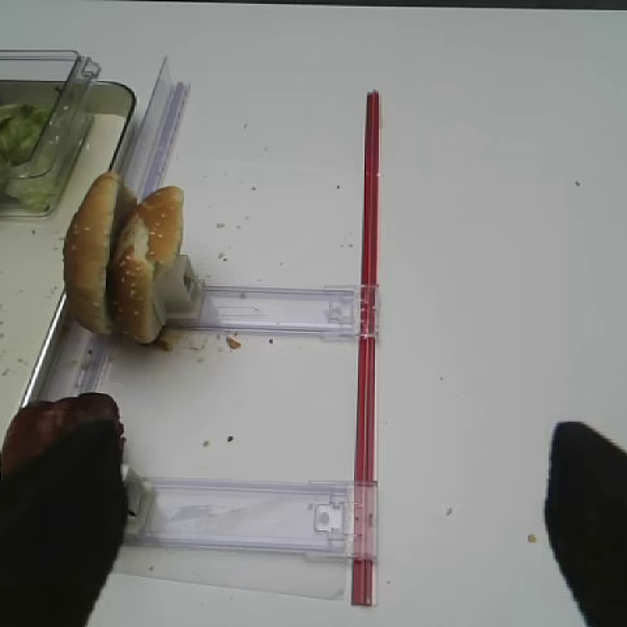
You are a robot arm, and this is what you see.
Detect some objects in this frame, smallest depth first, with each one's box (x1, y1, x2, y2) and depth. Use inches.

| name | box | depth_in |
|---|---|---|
| red strip | [351, 91, 380, 606] | 12.2 |
| sesame burger bun | [64, 172, 136, 334] | 12.7 |
| clear plastic rail | [123, 466, 376, 559] | 13.0 |
| sesame burger bun | [110, 187, 184, 344] | 13.2 |
| clear plastic rail | [167, 282, 376, 338] | 16.1 |

